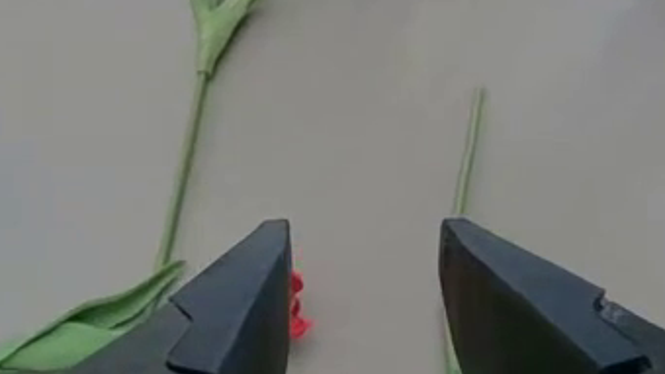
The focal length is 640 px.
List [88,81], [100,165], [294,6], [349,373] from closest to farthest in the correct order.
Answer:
[349,373]
[100,165]
[88,81]
[294,6]

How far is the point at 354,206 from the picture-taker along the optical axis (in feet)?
1.060

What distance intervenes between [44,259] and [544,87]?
0.298 meters

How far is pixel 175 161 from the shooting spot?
0.328m

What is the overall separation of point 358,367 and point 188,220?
0.349ft

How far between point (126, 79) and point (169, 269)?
0.130 metres

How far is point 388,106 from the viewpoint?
0.367 metres

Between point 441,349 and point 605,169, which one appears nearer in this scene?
point 441,349

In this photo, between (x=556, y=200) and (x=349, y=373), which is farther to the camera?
(x=556, y=200)

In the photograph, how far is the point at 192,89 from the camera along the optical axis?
360 millimetres

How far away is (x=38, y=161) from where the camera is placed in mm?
319

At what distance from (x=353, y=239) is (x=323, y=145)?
60 mm

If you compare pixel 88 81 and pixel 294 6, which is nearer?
pixel 88 81

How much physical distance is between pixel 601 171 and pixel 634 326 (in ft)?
1.013

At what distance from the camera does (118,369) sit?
6.0cm

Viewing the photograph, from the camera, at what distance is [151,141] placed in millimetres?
335

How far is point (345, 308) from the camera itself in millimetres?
290

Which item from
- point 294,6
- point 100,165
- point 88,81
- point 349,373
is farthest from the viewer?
point 294,6

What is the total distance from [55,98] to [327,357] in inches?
8.17

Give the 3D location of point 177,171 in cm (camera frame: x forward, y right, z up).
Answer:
(32.4, -8.0, 0.8)

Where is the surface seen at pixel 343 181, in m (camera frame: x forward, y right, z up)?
(0.333, 0.005, 0.003)

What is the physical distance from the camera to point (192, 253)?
298 millimetres

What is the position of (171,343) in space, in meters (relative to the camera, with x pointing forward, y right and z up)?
(0.065, -0.017, -0.016)
